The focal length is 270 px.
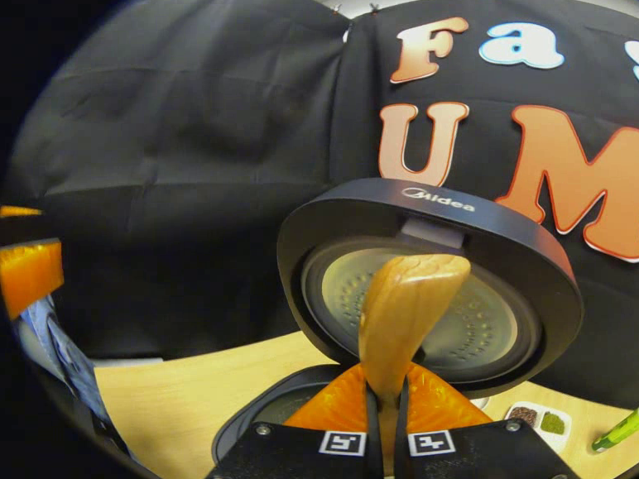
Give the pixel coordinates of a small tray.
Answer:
(538, 422)

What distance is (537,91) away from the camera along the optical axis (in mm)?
364

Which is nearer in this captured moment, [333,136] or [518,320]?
[518,320]

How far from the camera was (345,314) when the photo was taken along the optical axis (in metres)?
0.225

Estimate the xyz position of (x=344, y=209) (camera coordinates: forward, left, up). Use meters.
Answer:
(0.130, -0.012, 0.017)

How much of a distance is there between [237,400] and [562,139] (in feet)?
2.845

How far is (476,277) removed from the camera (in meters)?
0.115

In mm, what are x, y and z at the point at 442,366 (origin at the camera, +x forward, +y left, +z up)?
(198, -106, -135)

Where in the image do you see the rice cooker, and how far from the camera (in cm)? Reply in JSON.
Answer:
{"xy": [494, 313], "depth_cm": 13.1}

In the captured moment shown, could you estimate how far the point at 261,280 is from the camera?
102.3 cm

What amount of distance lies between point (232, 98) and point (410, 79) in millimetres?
608

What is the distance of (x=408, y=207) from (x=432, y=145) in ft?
2.167

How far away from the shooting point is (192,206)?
0.779m

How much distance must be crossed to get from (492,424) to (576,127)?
2.116 ft

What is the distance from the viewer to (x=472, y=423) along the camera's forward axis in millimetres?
61

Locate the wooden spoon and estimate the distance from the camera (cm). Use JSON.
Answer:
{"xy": [402, 310], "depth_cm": 8.3}

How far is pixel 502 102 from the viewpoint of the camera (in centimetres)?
44.9

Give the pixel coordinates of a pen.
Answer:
[630,426]

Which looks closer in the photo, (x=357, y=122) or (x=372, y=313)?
(x=372, y=313)

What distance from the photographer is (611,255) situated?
0.280 metres

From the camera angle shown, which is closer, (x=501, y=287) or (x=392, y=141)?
(x=501, y=287)
